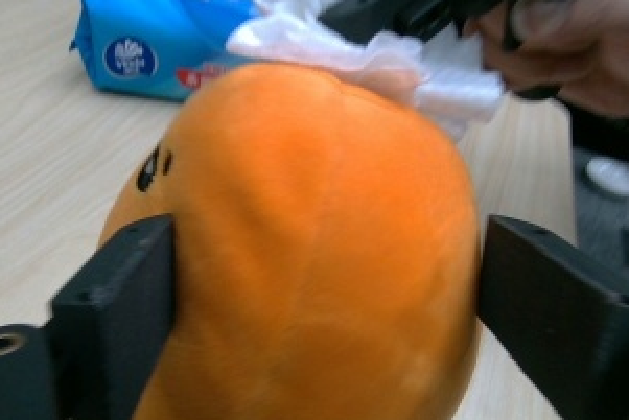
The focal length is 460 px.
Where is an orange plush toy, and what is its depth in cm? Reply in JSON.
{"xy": [308, 180], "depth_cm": 9.4}
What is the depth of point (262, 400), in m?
0.08
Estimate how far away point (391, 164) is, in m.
0.09
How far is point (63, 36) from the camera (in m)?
0.37
